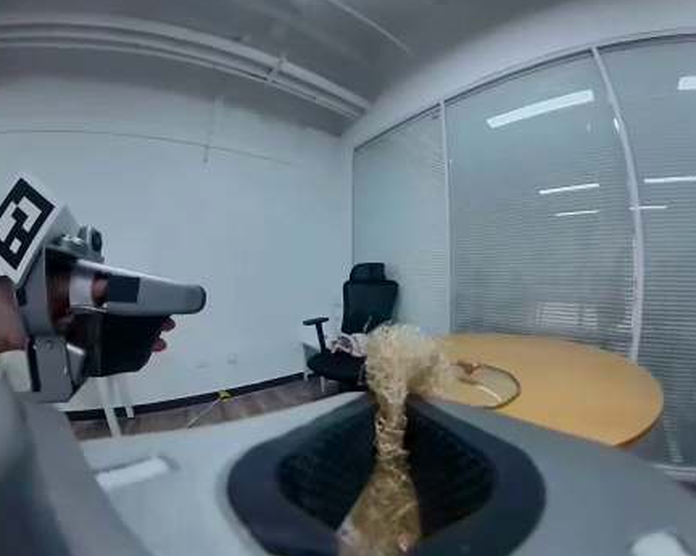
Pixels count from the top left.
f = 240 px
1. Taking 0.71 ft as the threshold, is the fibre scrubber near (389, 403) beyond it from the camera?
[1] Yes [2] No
2
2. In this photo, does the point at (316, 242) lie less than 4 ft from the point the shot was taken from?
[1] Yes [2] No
2
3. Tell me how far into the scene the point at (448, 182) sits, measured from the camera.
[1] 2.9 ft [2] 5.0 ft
2
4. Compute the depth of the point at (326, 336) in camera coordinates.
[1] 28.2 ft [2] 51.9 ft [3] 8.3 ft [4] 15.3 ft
3
